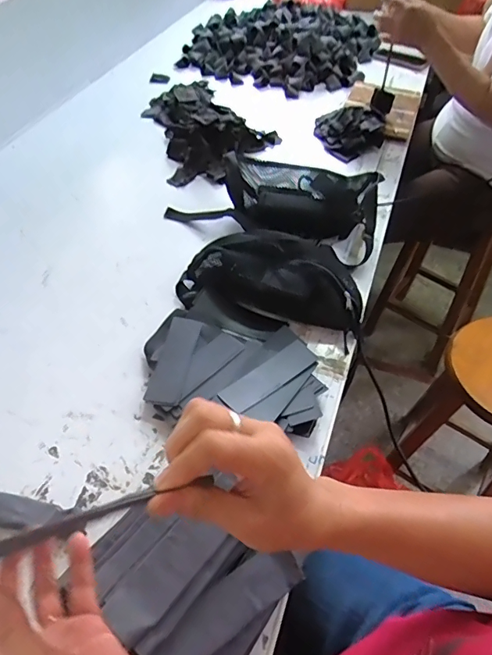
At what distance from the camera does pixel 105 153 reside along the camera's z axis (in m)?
1.064

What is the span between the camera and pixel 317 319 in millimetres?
702

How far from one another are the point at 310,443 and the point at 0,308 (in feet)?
1.706

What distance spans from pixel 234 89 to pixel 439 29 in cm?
53.7

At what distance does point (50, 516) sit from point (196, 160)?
0.778 metres

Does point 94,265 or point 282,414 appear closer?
point 282,414

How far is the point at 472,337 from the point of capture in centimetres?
103.0

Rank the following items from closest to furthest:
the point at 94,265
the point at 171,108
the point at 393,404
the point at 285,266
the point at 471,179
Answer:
the point at 285,266 < the point at 94,265 < the point at 471,179 < the point at 171,108 < the point at 393,404

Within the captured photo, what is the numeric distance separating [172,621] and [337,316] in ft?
1.488

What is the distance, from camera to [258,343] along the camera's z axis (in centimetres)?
68.8

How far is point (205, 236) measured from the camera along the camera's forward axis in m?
0.862

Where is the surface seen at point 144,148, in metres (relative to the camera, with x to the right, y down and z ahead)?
(-0.235, -0.411, 1.053)

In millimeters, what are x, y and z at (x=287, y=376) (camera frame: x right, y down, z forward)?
(59, 69, 641)

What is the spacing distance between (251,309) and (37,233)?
0.436 meters

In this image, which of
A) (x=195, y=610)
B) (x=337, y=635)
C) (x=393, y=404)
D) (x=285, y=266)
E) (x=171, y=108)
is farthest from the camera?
(x=393, y=404)

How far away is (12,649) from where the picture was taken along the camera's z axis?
0.850 ft

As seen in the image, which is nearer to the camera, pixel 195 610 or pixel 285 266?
pixel 195 610

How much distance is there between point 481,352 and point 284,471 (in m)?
0.935

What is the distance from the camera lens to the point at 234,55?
4.356 ft

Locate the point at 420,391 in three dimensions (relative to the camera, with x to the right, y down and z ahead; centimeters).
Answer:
(61.6, 22.6, 160.7)

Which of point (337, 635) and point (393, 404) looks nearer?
point (337, 635)

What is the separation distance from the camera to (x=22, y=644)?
262mm

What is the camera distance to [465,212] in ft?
3.573
